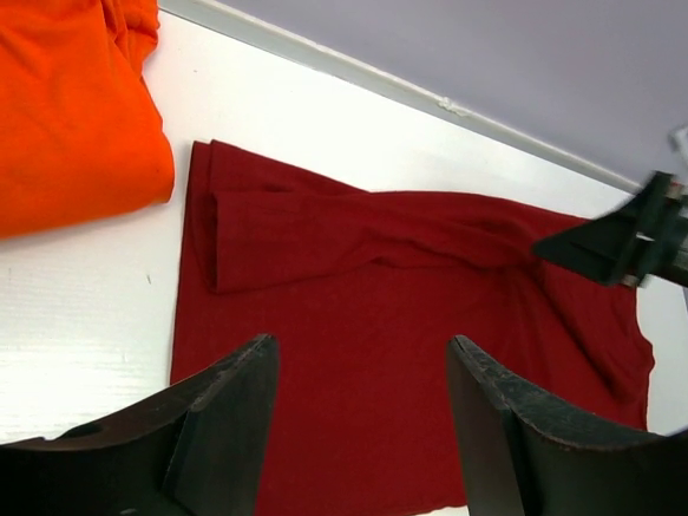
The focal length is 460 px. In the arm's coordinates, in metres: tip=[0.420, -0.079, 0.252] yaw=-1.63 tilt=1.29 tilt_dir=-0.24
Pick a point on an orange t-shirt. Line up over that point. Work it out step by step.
Orange t-shirt: at (85, 150)
Going straight down, the gripper lands at: (206, 406)
Gap right in the picture ≈ -0.104 m
Gap up in the picture ≈ 0.146 m
Picture right, in the arm's axes = (cos(yaw), sin(yaw)) = (cos(-1.63), sin(-1.63)) = (-0.059, -0.998)
Picture up, in the arm's axes = (-sin(yaw), cos(yaw)) = (0.998, -0.059)
Move = gap right × picture right + gap up × picture up = -0.104 × (-0.059, -0.998) + 0.146 × (0.998, -0.059) = (0.152, 0.095) m
Target = tip + move = (0.420, -0.079) + (0.152, 0.095) = (0.572, 0.016) m
Length of the move = √(0.152² + 0.095²) = 0.179 m
Lined up before the move (within 0.02 m)? 0.179 ≥ 0.02, so no
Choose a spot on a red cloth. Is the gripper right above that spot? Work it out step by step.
Red cloth: at (362, 280)
Going straight down, the gripper lands at: (206, 406)
Gap right in the picture ≈ 0.127 m
Gap up in the picture ≈ 0.123 m
Picture right, in the arm's axes = (cos(yaw), sin(yaw)) = (cos(-1.63), sin(-1.63)) = (-0.059, -0.998)
Picture up, in the arm's axes = (-sin(yaw), cos(yaw)) = (0.998, -0.059)
Move = gap right × picture right + gap up × picture up = 0.127 × (-0.059, -0.998) + 0.123 × (0.998, -0.059) = (0.115, -0.134) m
Target = tip + move = (0.420, -0.079) + (0.115, -0.134) = (0.535, -0.213) m
Length of the move = √(0.115² + (-0.134)²) = 0.177 m
Lined up (within 0.02 m)? 0.177 ≥ 0.02, so no
